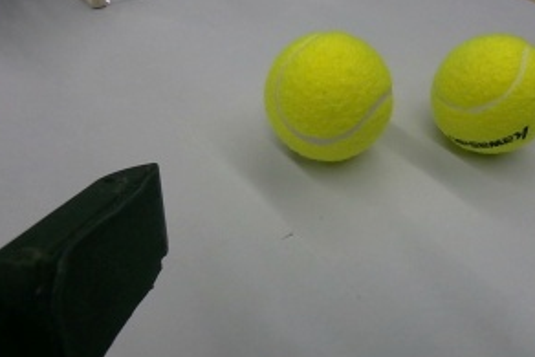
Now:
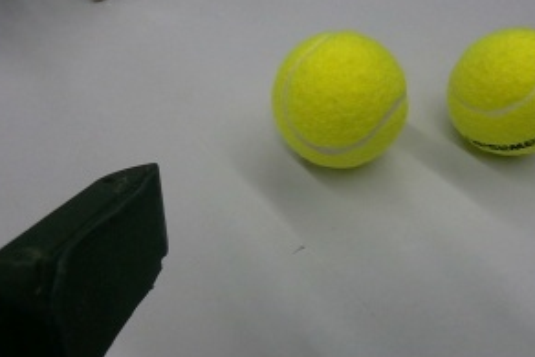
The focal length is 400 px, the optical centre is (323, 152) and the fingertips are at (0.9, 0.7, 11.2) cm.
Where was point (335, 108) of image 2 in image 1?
[324, 98]
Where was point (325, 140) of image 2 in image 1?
[314, 129]
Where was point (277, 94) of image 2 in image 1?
[269, 88]
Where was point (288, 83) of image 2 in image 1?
[280, 76]
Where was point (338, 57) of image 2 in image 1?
[327, 52]
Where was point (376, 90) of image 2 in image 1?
[363, 83]
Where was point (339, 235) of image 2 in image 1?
[328, 224]
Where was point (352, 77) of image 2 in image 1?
[341, 70]
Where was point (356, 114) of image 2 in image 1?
[344, 105]
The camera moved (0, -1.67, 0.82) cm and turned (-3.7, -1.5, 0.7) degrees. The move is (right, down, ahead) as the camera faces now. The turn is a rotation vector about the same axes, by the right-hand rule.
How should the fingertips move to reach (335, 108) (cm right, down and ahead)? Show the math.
In image 1: (324, 98)
Lens distortion: small
With the camera's turn undone = (324, 98) rotated by (3.7, 1.5, -0.7) degrees = (334, 71)
Disparity in y = 71 - 108 = -37 px
Pixels from centre = 71 - 152 = -81 px
Depth = (focal length · move down - pixels from centre · move ahead) / disparity = (400 · (-1.67) - (-81) · 0.82) / (-37) = (-668 - (-66.42)) / (-37) = -601.58 / (-37) = 16.3 cm
Right of the camera = (x - centre x) · depth / focal length = (335 - 323) · 16.3 / 400 = 0.5 cm
Down from the camera = (y - centre y) · depth / focal length = (108 - 152) · 16.3 / 400 = -1.8 cm
From the fingertips = (right, down, depth) - fingertips = (0.5, -1.8, 16.3) - (0.9, 0.7, 11.2) = (-0.4, -2.5, 5.1) cm
Between the fingers? no
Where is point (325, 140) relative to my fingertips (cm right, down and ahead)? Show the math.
In image 1: (314, 129)
Lens distortion: small
With the camera's turn undone = (314, 129) rotated by (3.7, 1.5, -0.7) degrees = (324, 103)
Disparity in y = 103 - 140 = -37 px
Pixels from centre = 103 - 152 = -49 px
Depth = (focal length · move down - pixels from centre · move ahead) / disparity = (400 · (-1.67) - (-49) · 0.82) / (-37) = (-668 - (-40.18)) / (-37) = -627.82 / (-37) = 17.0 cm
Right of the camera = (x - centre x) · depth / focal length = (325 - 323) · 17.0 / 400 = 0.1 cm
Down from the camera = (y - centre y) · depth / focal length = (140 - 152) · 17.0 / 400 = -0.5 cm
From the fingertips = (right, down, depth) - fingertips = (0.1, -0.5, 17.0) - (0.9, 0.7, 11.2) = (-0.8, -1.2, 5.8) cm
Between the fingers? no
